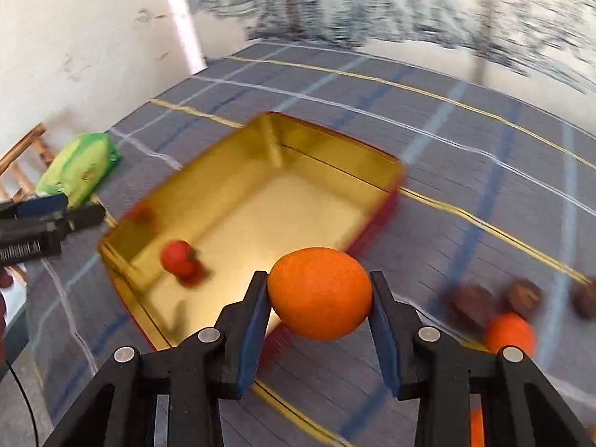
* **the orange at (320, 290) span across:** 1.4 inches
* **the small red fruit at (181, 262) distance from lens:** 8.6 inches
